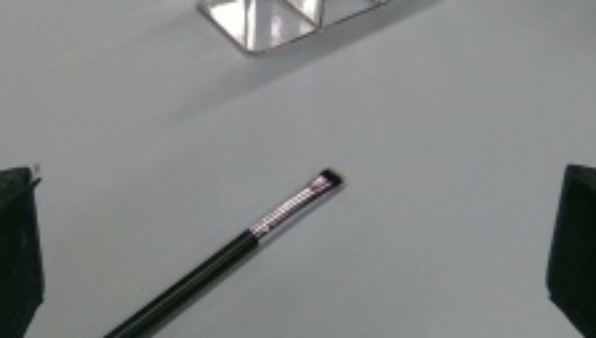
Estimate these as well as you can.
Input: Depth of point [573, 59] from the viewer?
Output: 30.6cm.
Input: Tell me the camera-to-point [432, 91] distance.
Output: 28.1cm.
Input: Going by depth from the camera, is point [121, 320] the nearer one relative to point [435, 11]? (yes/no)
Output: Yes.
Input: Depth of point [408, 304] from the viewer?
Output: 20.5cm.
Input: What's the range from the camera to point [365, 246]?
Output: 22.0cm.
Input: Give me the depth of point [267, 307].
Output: 19.8cm.
